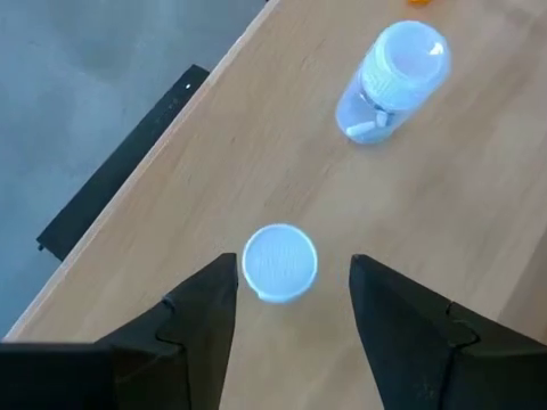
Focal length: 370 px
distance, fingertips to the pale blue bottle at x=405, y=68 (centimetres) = 9.3
